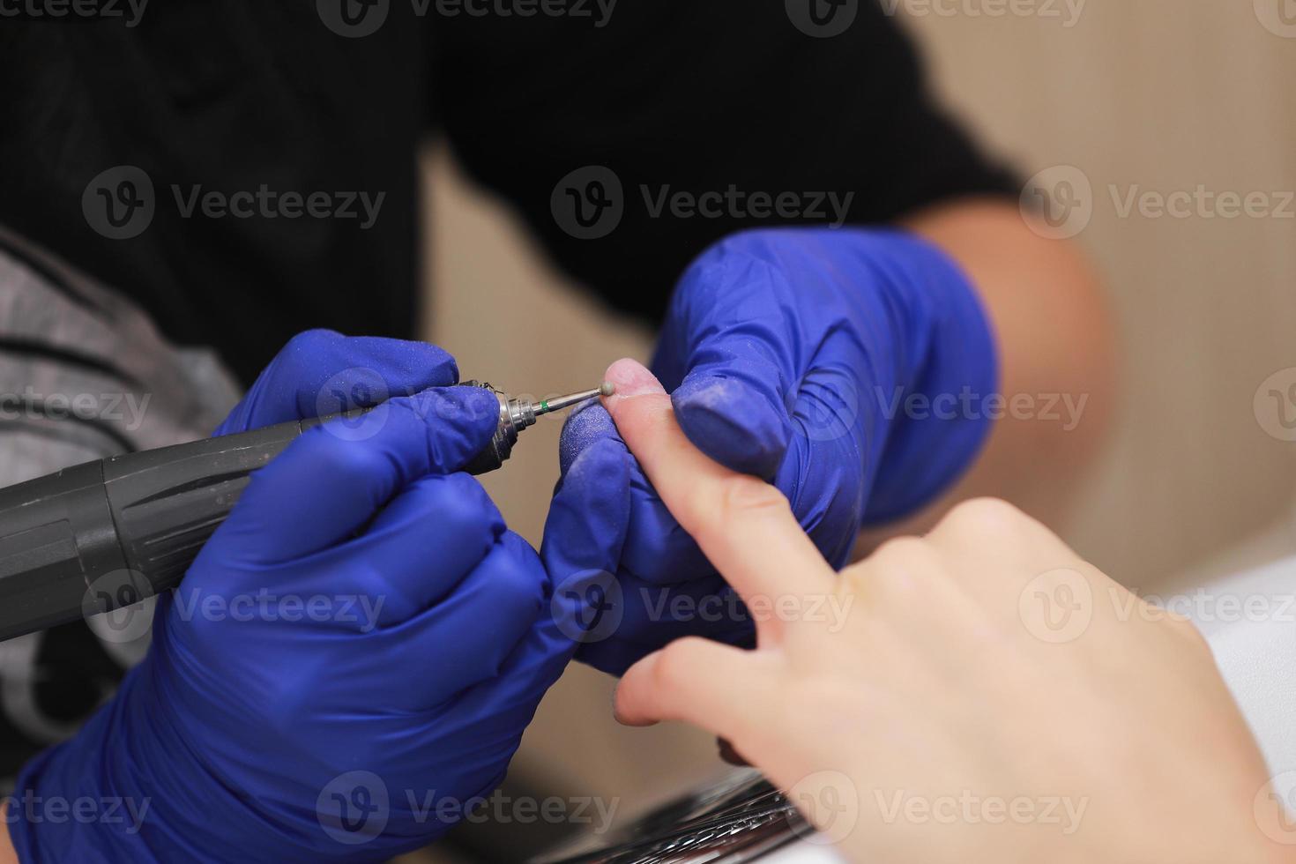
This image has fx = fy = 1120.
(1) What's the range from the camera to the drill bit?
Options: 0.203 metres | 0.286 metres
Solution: 0.286 metres
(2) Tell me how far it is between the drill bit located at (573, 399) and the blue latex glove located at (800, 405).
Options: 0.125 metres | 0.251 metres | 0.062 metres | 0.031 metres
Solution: 0.062 metres
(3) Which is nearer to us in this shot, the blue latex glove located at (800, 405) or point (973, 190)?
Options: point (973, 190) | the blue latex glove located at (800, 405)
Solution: the blue latex glove located at (800, 405)
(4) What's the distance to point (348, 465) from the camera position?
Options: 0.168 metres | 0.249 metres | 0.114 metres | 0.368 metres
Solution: 0.249 metres
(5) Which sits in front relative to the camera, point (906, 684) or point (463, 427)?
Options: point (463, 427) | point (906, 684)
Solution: point (906, 684)
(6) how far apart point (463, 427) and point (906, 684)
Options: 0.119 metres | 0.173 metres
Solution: 0.119 metres
